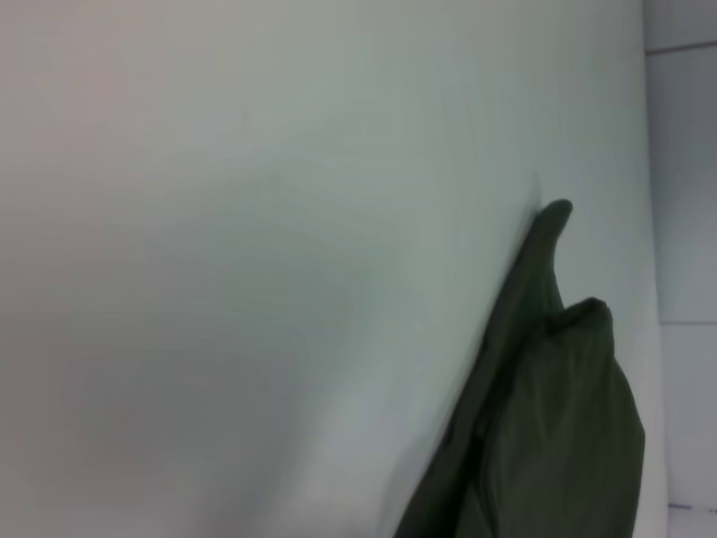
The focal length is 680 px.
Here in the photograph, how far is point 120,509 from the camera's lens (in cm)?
10.9

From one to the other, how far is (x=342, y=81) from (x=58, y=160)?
3.60 inches

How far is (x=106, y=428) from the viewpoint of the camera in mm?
106

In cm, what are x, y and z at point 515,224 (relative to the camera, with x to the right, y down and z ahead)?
(7.8, -2.3, 32.6)

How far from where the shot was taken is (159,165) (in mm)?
117

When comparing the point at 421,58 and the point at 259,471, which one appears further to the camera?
the point at 421,58

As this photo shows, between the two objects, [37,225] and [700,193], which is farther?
[700,193]

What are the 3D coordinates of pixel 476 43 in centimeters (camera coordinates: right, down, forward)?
(5.0, -9.2, 27.4)

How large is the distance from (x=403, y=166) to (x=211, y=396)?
0.107m

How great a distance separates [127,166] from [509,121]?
238 mm

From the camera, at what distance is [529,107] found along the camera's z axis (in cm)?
35.1

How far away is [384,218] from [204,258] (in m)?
0.080

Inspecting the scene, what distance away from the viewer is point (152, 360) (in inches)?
4.53

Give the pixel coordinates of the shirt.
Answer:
(539, 414)

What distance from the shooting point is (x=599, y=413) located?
0.325 m

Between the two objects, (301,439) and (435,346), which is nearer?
(301,439)

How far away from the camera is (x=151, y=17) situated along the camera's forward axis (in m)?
0.116

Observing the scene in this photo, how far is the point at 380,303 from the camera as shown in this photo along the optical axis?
0.632 feet
